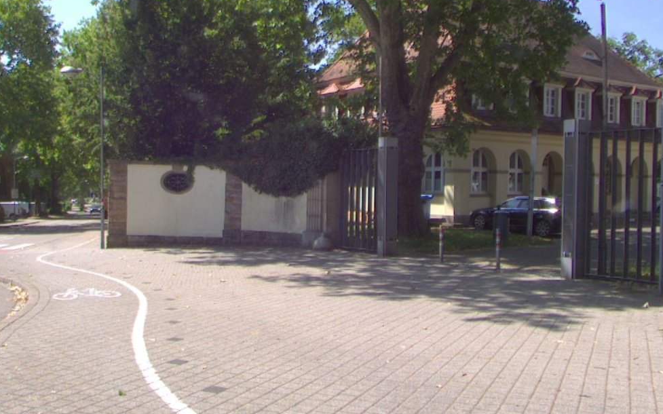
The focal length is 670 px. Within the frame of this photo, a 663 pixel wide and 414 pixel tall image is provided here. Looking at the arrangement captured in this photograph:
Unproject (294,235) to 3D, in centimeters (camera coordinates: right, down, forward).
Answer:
(-118, 85, 2032)

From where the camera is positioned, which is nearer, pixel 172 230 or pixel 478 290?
pixel 478 290

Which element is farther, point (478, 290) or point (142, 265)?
point (142, 265)

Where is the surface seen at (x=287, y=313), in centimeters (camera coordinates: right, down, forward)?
(-59, 134, 871)

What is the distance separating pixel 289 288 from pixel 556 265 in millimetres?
7724

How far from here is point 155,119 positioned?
22.9m

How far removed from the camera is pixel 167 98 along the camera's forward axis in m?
22.5

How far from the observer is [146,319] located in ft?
26.6

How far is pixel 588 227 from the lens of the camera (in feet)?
44.5

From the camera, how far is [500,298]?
10770 millimetres

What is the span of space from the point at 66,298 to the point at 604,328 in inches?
292

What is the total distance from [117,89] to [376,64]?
9.48 meters

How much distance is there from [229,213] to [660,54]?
129ft

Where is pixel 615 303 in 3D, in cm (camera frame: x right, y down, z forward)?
(417, 138, 1044)

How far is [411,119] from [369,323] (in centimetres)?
1356

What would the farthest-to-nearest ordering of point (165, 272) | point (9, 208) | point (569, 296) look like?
point (9, 208)
point (165, 272)
point (569, 296)

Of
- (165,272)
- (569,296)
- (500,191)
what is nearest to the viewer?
(569,296)

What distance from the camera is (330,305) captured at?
9520 millimetres

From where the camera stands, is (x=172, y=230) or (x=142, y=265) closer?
(x=142, y=265)

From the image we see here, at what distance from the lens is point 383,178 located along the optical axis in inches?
695

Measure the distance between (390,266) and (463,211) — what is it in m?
14.6

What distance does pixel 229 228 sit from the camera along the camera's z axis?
21.4 metres

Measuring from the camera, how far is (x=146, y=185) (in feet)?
70.8
